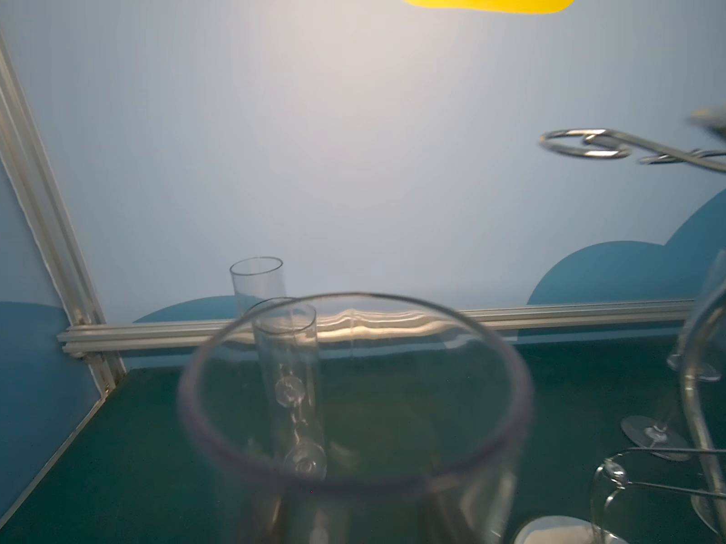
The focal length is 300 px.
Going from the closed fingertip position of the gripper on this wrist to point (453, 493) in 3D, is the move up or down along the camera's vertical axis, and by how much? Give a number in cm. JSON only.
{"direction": "down", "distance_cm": 7.2}

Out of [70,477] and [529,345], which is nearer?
[70,477]

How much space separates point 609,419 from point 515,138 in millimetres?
408

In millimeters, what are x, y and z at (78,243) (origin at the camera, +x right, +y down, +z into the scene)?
(-436, -41, 453)

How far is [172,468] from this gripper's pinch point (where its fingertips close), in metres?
0.374

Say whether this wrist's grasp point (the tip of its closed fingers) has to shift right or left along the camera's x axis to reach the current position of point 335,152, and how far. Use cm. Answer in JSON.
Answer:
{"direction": "left", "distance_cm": 3.7}

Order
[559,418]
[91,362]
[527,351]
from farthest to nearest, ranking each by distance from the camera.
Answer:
[527,351] → [91,362] → [559,418]

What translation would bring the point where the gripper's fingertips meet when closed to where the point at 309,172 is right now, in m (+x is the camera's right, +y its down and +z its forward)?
(-0.077, -0.195, 0.378)

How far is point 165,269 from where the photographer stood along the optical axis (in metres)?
0.483

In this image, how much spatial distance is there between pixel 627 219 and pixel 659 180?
69mm

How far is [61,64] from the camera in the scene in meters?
0.388

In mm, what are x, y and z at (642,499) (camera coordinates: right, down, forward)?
(313, 237, 331)

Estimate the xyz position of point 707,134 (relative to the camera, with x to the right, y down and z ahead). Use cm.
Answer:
(54.4, -20.1, 53.4)

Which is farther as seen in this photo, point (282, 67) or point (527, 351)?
point (527, 351)

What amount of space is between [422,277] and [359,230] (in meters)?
0.141

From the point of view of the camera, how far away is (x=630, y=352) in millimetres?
592

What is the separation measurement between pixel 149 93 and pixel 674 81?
741 mm

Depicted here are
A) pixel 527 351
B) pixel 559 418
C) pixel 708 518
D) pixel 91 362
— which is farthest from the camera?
pixel 527 351

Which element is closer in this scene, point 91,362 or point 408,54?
point 408,54

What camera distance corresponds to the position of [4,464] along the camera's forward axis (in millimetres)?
337

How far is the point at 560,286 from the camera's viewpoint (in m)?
0.595

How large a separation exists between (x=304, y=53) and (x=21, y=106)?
14.43 inches

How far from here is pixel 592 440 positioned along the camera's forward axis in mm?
402

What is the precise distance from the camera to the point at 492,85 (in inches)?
18.25

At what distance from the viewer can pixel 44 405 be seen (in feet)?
1.329

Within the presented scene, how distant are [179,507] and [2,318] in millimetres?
334

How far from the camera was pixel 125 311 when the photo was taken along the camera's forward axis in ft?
1.623
